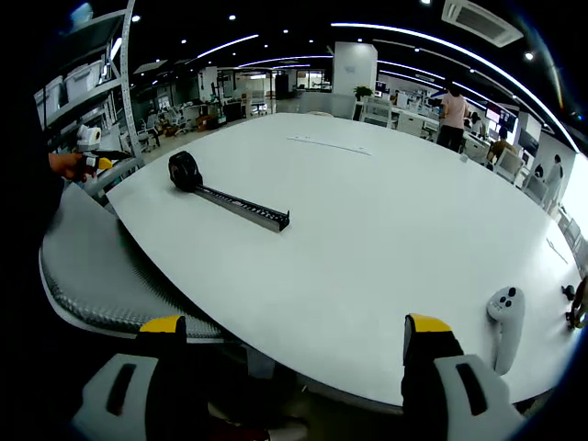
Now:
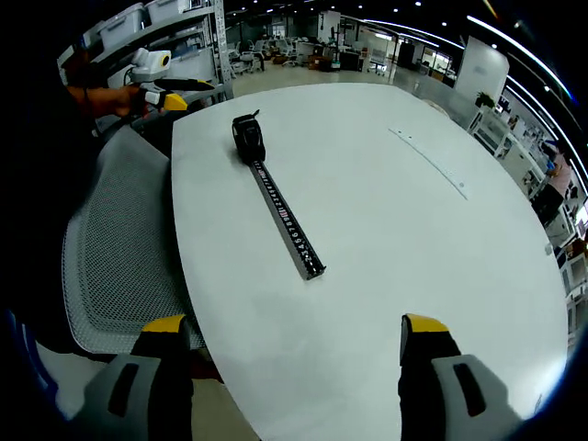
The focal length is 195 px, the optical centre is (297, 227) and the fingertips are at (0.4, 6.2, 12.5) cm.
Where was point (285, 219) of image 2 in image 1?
[240, 205]
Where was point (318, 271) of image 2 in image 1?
[285, 219]
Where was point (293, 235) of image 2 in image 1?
[252, 210]
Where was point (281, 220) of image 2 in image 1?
[236, 207]
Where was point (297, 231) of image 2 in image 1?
[253, 207]
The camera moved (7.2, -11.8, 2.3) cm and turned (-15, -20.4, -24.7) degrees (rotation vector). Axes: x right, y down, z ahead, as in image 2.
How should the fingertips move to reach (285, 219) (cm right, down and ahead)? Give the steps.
Same point in image 1: (240, 205)
Lens distortion: small
Corrected for the turn = (240, 205) rotated by (15, 20.4, 24.7) degrees = (334, 145)
Disparity in y = 145 - 219 = -74 px
Pixels from centre = 145 - 227 = -82 px
Depth = (focal length × move down - pixels from centre × move ahead) / disparity = (195 × (-11.8) - (-82) × 2.3) / (-74) = (-2301 - (-188.6)) / (-74) = -2112.4 / (-74) = 28.5 cm
Right of the camera = (x - centre x) × depth / focal length = (285 - 297) × 28.5 / 195 = -1.8 cm
Down from the camera = (y - centre y) × depth / focal length = (219 - 227) × 28.5 / 195 = -1.2 cm
Offset = (right, down, depth) - fingertips = (-1.8, -1.2, 28.5) - (0.4, 6.2, 12.5) = (-2.2, -7.4, 16.0) cm
Between the fingers? no
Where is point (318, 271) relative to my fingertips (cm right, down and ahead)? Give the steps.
Same point in image 1: (285, 219)
Lens distortion: small
Corrected for the turn = (285, 219) rotated by (15, 20.4, 24.7) degrees = (372, 177)
Disparity in y = 177 - 271 = -94 px
Pixels from centre = 177 - 227 = -50 px
Depth = (focal length × move down - pixels from centre × move ahead) / disparity = (195 × (-11.8) - (-50) × 2.3) / (-94) = (-2301 - (-115)) / (-94) = -2186 / (-94) = 23.3 cm
Right of the camera ≈ 2.6 cm
Down from the camera ≈ 5.4 cm
Offset = (right, down, depth) - fingertips = (2.6, 5.4, 23.3) - (0.4, 6.2, 12.5) = (2.2, -0.8, 10.8) cm
Between the fingers? no
